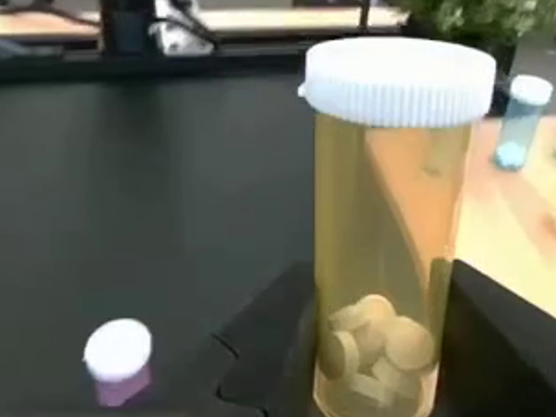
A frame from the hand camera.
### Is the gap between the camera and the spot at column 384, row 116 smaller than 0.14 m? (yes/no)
Yes.

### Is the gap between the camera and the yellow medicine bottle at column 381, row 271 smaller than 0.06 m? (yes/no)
No.

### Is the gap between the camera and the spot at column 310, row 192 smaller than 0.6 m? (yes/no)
Yes.

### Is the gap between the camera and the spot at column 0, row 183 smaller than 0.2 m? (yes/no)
No.

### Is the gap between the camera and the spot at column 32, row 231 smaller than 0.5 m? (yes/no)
Yes.

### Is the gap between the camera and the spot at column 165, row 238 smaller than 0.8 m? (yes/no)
Yes.

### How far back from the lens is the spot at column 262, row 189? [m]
About 0.457 m.

